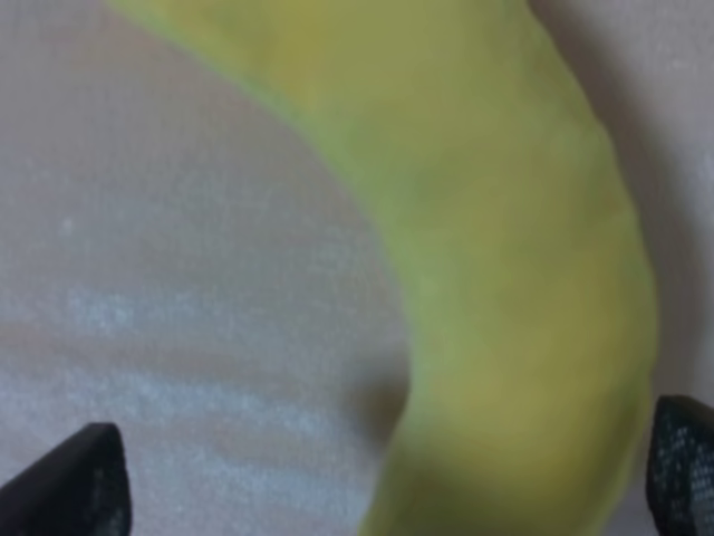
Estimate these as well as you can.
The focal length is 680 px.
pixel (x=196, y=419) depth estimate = 17.4 centimeters
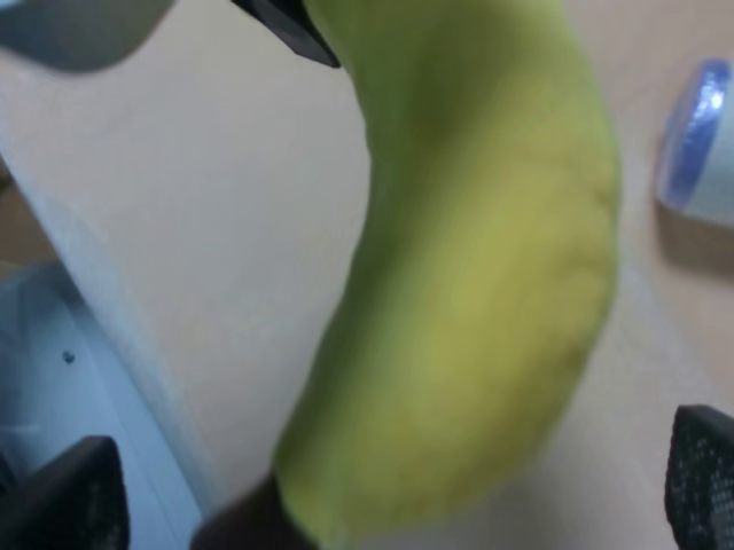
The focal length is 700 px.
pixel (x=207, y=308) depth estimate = 34.8 centimeters
